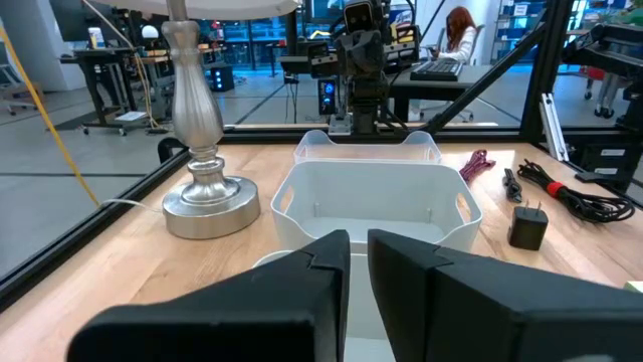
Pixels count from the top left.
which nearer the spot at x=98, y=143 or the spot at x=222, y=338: The spot at x=222, y=338.
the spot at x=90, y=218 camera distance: 43.8 cm.
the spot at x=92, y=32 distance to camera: 360.0 cm.
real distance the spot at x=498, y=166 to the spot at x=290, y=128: 47.6 cm.
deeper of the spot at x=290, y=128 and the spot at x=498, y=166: The spot at x=290, y=128.
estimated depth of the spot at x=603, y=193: 49.5 cm.
